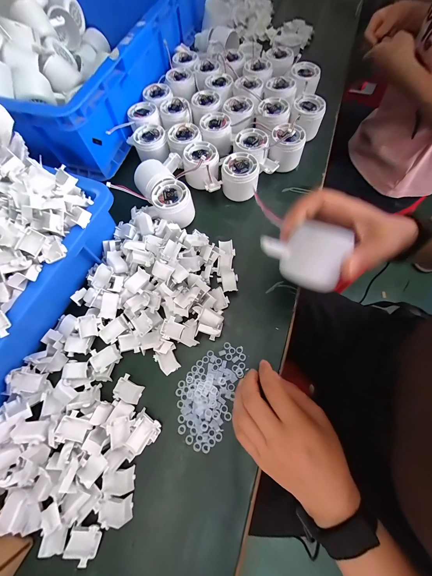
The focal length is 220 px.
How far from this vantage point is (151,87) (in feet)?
1.43

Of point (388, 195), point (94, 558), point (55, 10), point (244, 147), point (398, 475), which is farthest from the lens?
point (388, 195)

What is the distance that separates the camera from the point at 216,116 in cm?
39.6

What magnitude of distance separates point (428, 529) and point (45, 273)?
49.2cm

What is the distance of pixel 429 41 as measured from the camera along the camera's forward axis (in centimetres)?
44.7

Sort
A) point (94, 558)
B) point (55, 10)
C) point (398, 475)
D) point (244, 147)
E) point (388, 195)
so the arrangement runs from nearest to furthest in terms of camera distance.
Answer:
1. point (94, 558)
2. point (398, 475)
3. point (244, 147)
4. point (55, 10)
5. point (388, 195)

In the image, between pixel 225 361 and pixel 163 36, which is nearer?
pixel 225 361

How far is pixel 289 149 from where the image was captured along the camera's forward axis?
36.3 cm

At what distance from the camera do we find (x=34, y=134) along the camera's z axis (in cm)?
34.7

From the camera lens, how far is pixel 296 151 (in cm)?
36.9

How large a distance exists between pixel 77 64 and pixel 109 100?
0.21m

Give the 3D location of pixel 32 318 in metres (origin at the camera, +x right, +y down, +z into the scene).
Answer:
(-0.240, 0.040, 0.293)

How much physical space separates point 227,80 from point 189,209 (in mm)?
299

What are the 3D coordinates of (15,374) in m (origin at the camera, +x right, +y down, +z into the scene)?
(-0.236, 0.102, 0.265)

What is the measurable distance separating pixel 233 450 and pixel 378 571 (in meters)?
0.16

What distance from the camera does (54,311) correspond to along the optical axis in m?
0.30

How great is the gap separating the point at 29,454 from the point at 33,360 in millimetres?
100

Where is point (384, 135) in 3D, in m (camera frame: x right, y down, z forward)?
(0.432, -0.390, 0.575)

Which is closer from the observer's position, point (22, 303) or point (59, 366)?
point (22, 303)

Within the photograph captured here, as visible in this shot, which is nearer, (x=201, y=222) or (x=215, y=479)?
(x=215, y=479)

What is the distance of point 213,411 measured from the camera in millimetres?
256

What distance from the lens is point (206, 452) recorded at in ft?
0.80

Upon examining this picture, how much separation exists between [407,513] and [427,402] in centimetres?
12.0
